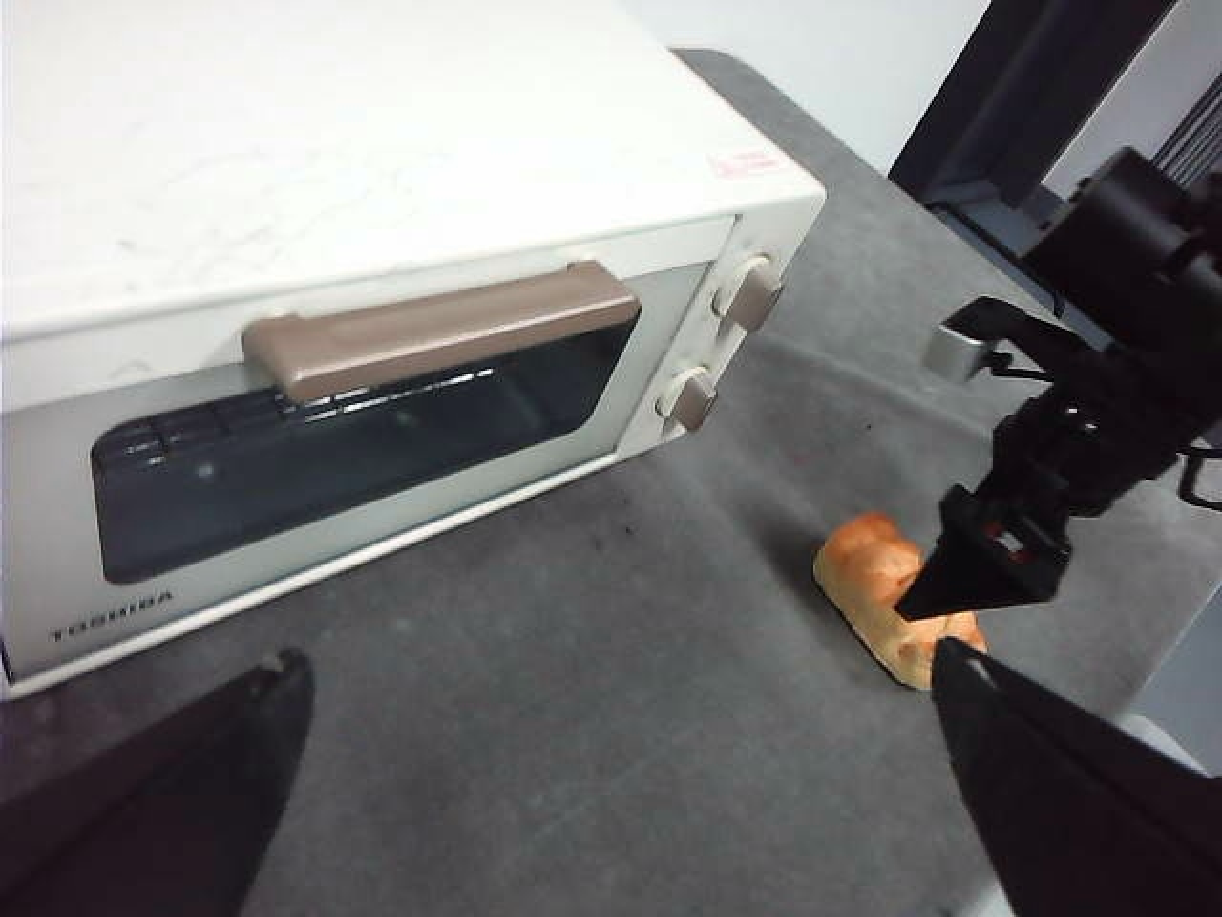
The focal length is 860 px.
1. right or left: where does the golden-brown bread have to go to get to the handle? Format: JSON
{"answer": "left"}
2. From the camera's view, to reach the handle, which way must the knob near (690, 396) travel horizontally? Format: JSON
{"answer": "left"}
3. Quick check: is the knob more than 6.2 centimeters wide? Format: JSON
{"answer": false}
